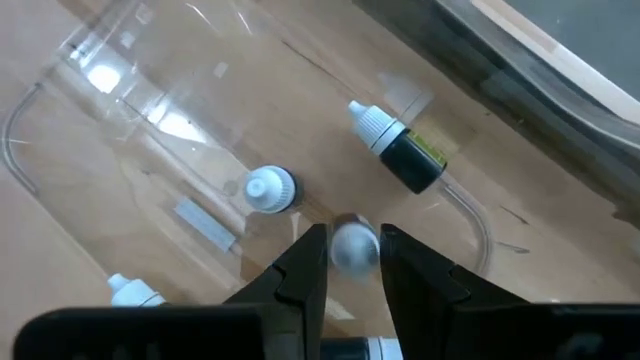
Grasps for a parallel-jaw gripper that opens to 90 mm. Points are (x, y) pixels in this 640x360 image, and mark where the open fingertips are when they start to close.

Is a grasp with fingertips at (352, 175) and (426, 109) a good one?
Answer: Yes

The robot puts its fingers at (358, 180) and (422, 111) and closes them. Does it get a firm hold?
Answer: Yes

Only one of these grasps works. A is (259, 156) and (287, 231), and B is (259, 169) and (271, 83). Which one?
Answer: A

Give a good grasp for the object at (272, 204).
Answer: [[276, 234], [284, 147]]

